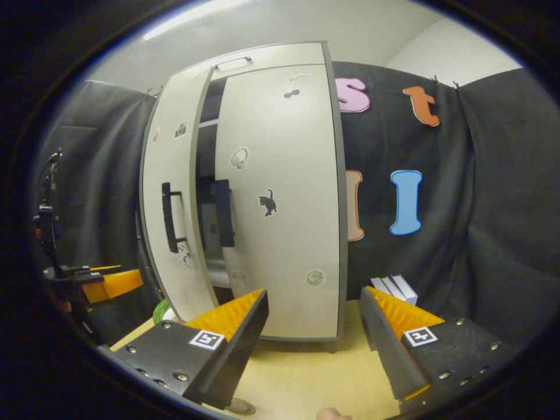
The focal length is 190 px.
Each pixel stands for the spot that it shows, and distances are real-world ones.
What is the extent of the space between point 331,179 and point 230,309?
0.933 ft

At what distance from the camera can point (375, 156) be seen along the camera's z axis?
0.650 metres

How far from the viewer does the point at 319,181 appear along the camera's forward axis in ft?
1.086

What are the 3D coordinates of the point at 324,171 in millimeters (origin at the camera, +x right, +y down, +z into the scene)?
(79, -80, 327)

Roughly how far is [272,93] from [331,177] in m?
0.261

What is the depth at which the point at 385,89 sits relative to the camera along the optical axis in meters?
0.579

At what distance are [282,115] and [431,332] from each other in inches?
16.59

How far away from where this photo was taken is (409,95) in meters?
0.549

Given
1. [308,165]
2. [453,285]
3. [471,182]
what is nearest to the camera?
[308,165]

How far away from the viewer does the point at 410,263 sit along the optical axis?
0.669m

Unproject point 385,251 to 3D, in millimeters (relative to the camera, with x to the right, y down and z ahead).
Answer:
(453, 209, 702)

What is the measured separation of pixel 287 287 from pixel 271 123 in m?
0.394

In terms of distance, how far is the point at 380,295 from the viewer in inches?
4.51

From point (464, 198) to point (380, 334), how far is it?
2.898ft

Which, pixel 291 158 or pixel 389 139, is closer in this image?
pixel 291 158

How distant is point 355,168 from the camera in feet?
2.239

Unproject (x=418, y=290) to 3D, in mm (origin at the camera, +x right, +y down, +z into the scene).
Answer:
(674, 468, 662)

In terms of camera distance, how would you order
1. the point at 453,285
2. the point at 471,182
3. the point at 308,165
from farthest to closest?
the point at 453,285
the point at 471,182
the point at 308,165

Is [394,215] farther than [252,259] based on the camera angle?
Yes

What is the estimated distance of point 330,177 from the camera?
1.062 feet

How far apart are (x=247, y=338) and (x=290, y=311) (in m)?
0.339

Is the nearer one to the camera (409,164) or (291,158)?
(291,158)

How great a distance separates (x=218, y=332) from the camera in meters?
0.083
